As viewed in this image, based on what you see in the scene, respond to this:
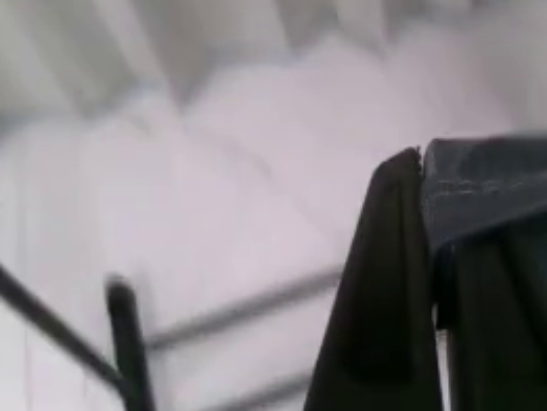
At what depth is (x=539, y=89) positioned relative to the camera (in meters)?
1.206

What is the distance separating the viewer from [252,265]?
112.4cm

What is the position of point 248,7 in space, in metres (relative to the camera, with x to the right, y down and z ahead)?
(-0.043, -0.371, 1.282)

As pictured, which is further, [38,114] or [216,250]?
[38,114]

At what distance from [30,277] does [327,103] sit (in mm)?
599

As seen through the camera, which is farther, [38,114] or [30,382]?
[38,114]

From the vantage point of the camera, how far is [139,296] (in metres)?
1.137

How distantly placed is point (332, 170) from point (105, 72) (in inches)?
18.34

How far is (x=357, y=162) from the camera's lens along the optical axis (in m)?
1.197

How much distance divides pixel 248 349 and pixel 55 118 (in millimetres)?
647

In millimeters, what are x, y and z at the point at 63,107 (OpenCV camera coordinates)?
(-395, -187, 1364)

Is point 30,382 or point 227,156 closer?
point 30,382

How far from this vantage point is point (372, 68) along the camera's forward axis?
4.306 ft

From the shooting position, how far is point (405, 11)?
1.294 meters

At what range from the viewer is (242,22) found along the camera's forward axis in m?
1.311

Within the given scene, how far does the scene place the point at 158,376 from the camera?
3.442ft

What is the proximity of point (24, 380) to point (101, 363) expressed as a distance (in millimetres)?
270

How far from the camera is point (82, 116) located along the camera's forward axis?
136.6 centimetres

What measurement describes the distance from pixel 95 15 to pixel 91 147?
24.7 cm

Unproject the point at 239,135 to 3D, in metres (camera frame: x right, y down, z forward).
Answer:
(-0.057, -0.130, 1.284)

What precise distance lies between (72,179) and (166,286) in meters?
0.312
